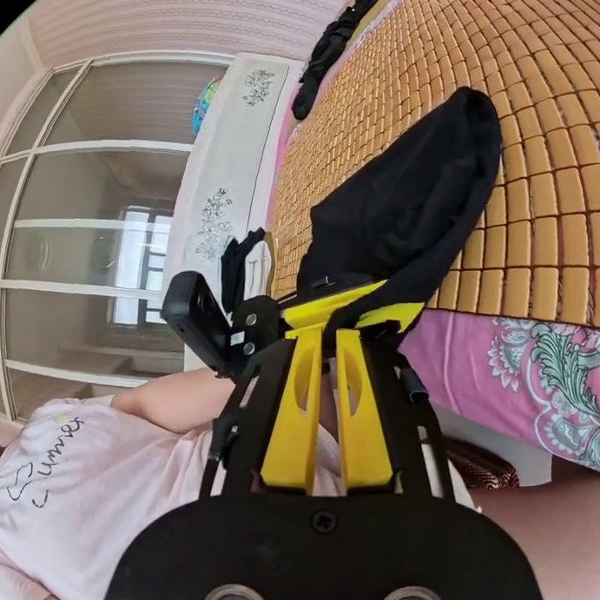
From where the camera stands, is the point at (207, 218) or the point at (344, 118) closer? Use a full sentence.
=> Of the point at (207, 218) and the point at (344, 118), the lower depth value goes to the point at (344, 118).
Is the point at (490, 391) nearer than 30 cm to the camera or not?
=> yes
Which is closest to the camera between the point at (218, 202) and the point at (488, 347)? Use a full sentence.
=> Out of the point at (218, 202) and the point at (488, 347), closest to the camera is the point at (488, 347).
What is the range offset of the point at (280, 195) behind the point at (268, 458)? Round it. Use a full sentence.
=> The front-to-back separation from the point at (268, 458) back to the point at (280, 195) is 100 cm.
